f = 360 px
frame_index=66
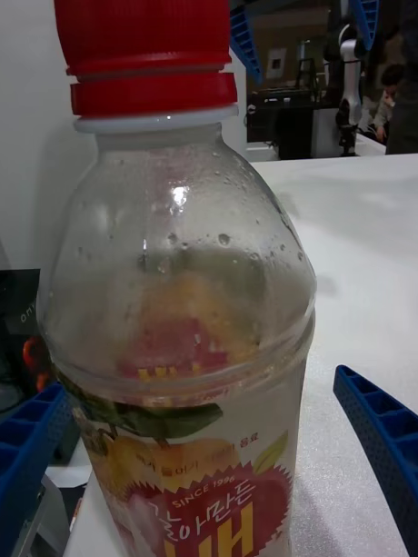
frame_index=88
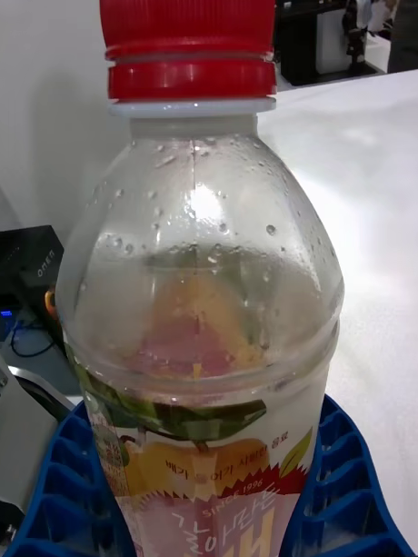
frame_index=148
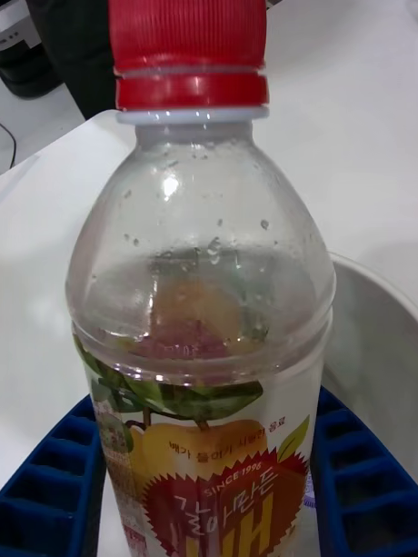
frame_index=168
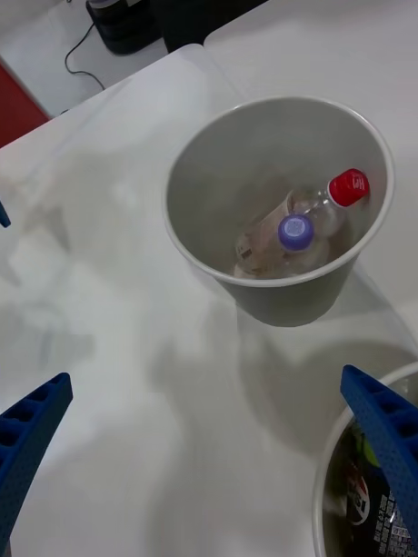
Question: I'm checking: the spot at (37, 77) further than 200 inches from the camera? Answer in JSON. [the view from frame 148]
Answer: {"result": false}

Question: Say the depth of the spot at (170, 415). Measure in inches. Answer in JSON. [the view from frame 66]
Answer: {"result_in": 2.6}

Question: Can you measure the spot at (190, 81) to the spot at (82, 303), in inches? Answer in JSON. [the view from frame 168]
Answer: {"result_in": 19.7}

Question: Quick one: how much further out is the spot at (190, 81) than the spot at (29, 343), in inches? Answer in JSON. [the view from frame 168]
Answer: {"result_in": 5.6}

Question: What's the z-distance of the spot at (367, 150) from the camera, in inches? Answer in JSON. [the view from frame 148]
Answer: {"result_in": 21.3}

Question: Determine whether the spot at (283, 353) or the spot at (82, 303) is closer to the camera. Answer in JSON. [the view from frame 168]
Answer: {"result": "spot at (283, 353)"}

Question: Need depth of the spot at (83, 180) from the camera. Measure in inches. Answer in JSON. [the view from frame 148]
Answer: {"result_in": 23.6}

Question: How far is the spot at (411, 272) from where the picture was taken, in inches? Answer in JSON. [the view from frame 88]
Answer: {"result_in": 12.9}

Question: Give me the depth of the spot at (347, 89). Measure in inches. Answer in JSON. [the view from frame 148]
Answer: {"result_in": 23.5}

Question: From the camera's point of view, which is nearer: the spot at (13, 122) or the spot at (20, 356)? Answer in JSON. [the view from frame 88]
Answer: {"result": "spot at (13, 122)"}

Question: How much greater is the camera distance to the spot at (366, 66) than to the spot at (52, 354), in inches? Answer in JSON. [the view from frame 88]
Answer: {"result_in": 32.1}

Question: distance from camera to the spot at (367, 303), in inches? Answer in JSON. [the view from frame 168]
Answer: {"result_in": 19.0}

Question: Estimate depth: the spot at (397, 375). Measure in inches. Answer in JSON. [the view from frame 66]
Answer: {"result_in": 9.9}

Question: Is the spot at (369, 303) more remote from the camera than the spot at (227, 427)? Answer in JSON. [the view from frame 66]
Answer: {"result": true}

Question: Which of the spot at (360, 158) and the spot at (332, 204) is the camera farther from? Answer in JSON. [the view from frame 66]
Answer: {"result": "spot at (360, 158)"}

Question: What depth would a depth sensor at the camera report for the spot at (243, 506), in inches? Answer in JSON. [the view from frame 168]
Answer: {"result_in": 16.8}

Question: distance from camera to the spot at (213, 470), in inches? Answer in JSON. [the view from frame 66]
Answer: {"result_in": 3.0}

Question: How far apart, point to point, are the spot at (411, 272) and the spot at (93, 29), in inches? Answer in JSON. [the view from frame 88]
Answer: {"result_in": 32.9}

